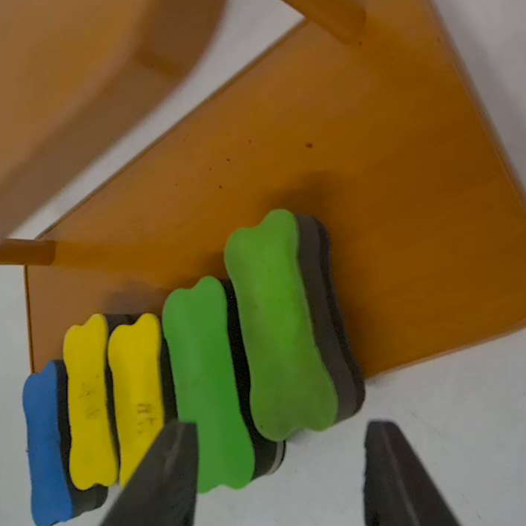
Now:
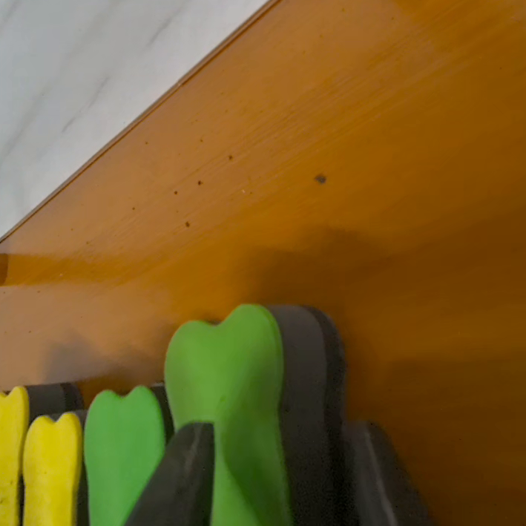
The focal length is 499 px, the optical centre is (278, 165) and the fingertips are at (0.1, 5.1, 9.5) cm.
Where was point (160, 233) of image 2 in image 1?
[199, 196]
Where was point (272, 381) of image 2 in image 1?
[293, 244]
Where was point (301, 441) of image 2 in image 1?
[312, 269]
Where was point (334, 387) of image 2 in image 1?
[324, 252]
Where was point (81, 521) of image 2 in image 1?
[165, 372]
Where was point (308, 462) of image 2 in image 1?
[315, 284]
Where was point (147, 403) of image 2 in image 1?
[212, 282]
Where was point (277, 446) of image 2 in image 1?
[299, 275]
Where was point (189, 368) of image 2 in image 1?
[242, 253]
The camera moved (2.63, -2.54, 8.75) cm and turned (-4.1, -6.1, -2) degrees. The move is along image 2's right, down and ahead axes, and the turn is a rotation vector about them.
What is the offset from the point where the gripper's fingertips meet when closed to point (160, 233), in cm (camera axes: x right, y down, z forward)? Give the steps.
Same point in image 1: (199, 196)
Lens distortion: small
Without the rotation = (199, 196) rotated by (4.1, 6.1, 2) degrees = (252, 158)
Shift in x = 252 − 160 = 92 px
Pixels from centre = 252 − 278 = -26 px
Depth = (focal length × move right − pixels from centre × move ahead) / shift = (499 × 2.63 − (-26) × 8.75) / 92 = (1312.37 − (-227.5)) / 92 = 1539.87 / 92 = 16.7 cm
Right of the camera ≈ -3.9 cm
Down from the camera ≈ 2.1 cm
Offset = (right, down, depth) − fingertips = (-3.9, 2.1, 16.7) − (0.1, 5.1, 9.5) = (-4.0, -3.0, 7.2) cm
Between the fingers? no
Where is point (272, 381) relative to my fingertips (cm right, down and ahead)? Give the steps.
Same point in image 1: (293, 244)
Lens distortion: small
Without the rotation = (293, 244) rotated by (4.1, 6.1, 2) degrees = (344, 210)
Shift in y = 210 − 381 = -171 px
Pixels from centre = 210 − 165 = 45 px
Depth = (focal length × move down − pixels from centre × move ahead) / shift = (499 × (-2.54) − 45 × 8.75) / (-171) = (-1267.46 − 393.75) / (-171) = -1661.21 / (-171) = 9.7 cm
Right of the camera ≈ -0.1 cm
Down from the camera ≈ 3.9 cm
Offset = (right, down, depth) − fingertips = (-0.1, 3.9, 9.7) − (0.1, 5.1, 9.5) = (-0.2, -1.2, 0.2) cm
Between the fingers? maybe
